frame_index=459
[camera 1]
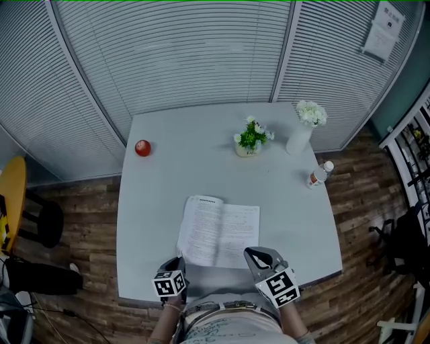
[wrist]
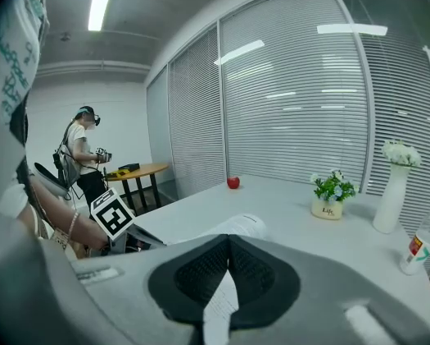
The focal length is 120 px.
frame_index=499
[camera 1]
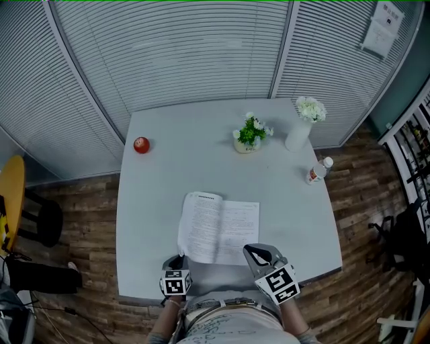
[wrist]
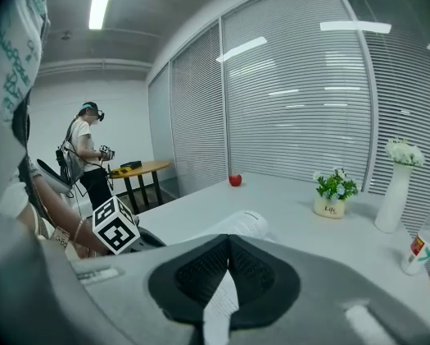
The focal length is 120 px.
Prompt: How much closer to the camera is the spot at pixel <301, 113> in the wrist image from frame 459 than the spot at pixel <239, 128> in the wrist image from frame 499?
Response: 1.3 feet

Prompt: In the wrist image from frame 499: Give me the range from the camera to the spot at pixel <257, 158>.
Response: approx. 3.2 feet

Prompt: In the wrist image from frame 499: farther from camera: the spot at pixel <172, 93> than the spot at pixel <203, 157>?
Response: yes

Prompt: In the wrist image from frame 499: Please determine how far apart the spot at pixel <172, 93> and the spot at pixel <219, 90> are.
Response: approx. 3.5 feet

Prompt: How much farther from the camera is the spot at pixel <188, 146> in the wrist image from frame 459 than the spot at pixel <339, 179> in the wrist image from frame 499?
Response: 4.4 feet

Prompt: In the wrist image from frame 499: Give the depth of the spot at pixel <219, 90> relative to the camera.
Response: approx. 3.6 feet

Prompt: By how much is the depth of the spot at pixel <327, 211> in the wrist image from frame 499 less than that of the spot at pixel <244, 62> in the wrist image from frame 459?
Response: 1.6 feet

